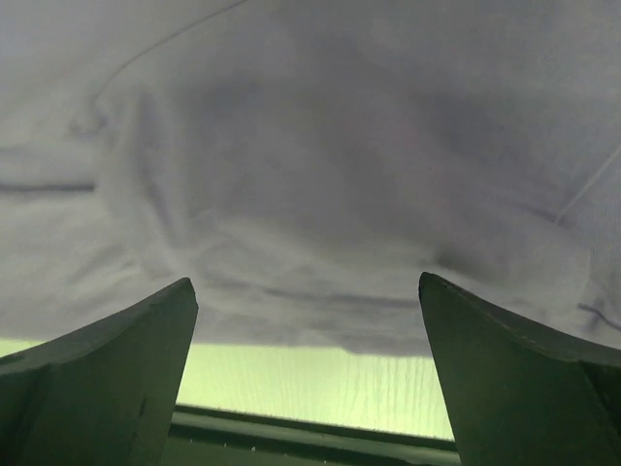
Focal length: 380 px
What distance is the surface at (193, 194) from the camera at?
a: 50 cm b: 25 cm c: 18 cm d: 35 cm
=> c: 18 cm
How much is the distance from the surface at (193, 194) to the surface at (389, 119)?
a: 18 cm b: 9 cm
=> b: 9 cm
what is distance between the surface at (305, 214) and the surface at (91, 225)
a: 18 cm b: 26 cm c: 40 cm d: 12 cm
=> d: 12 cm
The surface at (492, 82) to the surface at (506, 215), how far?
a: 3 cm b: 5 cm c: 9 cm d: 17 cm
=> b: 5 cm
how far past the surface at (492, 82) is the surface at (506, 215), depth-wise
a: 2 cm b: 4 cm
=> a: 2 cm
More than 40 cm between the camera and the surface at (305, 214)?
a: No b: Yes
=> a: No
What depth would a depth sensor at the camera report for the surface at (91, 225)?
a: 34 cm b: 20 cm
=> b: 20 cm
